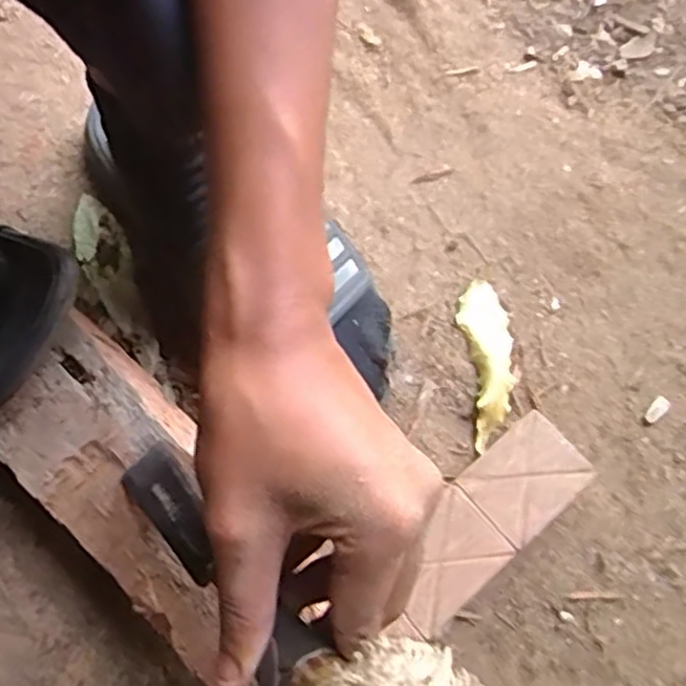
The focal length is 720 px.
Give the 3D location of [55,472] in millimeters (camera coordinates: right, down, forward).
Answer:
(-145, 65, 361)

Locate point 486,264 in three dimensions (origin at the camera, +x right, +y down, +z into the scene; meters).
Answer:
(0.096, -0.053, 0.484)

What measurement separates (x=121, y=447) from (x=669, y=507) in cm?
32.8

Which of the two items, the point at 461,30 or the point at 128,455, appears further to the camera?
the point at 461,30

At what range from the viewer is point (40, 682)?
1.321 feet

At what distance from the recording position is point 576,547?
0.43 meters

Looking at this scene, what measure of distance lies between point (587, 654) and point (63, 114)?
478 mm

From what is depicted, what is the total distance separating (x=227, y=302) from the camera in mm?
230

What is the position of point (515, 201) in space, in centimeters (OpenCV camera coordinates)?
(12.1, -9.9, 50.5)

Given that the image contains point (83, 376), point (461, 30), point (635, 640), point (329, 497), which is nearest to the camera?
point (329, 497)

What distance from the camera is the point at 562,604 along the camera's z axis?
1.387ft

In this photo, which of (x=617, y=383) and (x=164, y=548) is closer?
(x=164, y=548)

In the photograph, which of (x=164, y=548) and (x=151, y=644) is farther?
(x=151, y=644)

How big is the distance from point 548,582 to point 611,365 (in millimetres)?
144

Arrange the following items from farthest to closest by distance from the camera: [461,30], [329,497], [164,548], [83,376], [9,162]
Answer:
[461,30]
[9,162]
[83,376]
[164,548]
[329,497]

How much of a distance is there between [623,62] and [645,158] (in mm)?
90

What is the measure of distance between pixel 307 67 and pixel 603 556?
34.0cm

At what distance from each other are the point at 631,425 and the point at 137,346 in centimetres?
31.4

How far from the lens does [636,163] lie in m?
0.53

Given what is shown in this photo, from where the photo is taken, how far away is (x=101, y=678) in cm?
40.5

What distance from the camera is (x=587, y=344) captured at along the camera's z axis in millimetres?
472

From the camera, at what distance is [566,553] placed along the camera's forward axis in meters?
0.43

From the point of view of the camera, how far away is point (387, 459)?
0.23m
